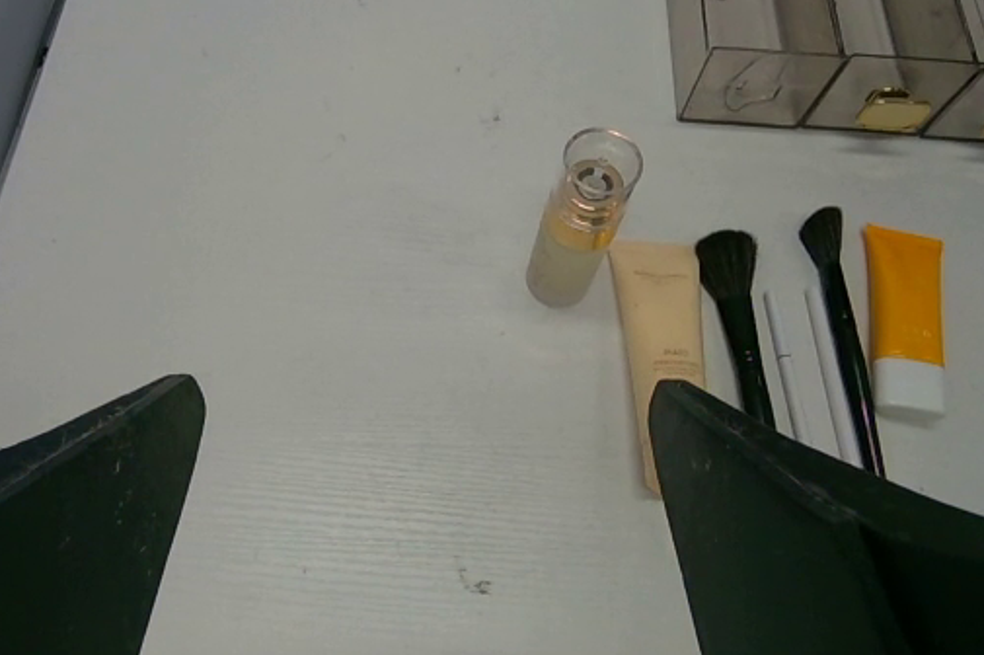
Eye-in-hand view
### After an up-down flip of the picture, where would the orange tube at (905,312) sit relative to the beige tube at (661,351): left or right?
Right.

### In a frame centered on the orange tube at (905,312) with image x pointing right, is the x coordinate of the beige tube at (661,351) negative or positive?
Negative.

